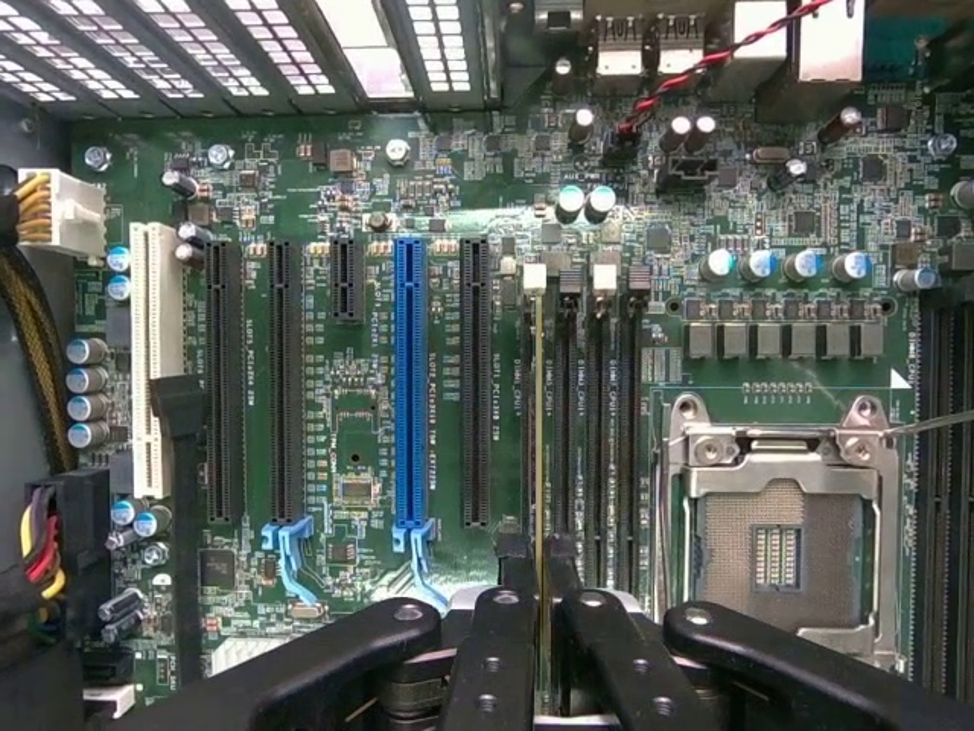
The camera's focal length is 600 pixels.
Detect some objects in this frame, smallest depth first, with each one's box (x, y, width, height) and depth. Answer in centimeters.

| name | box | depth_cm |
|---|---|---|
| silver cylindrical capacitor | [817, 107, 46, 39] | 17.7 |
| silver cylindrical capacitor | [767, 158, 41, 34] | 17.8 |
| silver cylindrical capacitor | [683, 116, 34, 38] | 17.9 |
| silver cylindrical capacitor | [659, 116, 35, 38] | 17.9 |
| silver cylindrical capacitor | [893, 267, 48, 27] | 18.1 |
| silver cylindrical capacitor | [831, 251, 40, 32] | 18.1 |
| silver cylindrical capacitor | [782, 250, 38, 33] | 18.2 |
| silver cylindrical capacitor | [699, 248, 36, 34] | 18.3 |
| silver cylindrical capacitor | [584, 186, 32, 38] | 18.5 |
| white expansion slot | [129, 222, 55, 278] | 18.5 |
| silver cylindrical capacitor | [555, 186, 31, 38] | 18.5 |
| blue expansion slot | [393, 238, 35, 315] | 18.9 |
| black expansion slot | [268, 242, 36, 283] | 19.0 |
| silver cylindrical capacitor | [161, 171, 37, 29] | 19.1 |
| black expansion slot | [460, 238, 33, 289] | 19.2 |
| black expansion slot | [204, 241, 41, 283] | 19.3 |
| silver cylindrical capacitor | [65, 367, 43, 27] | 19.3 |
| silver cylindrical capacitor | [67, 420, 43, 29] | 19.4 |
| silver cylindrical capacitor | [67, 393, 43, 29] | 19.4 |
| silver cylindrical capacitor | [132, 506, 40, 32] | 19.4 |

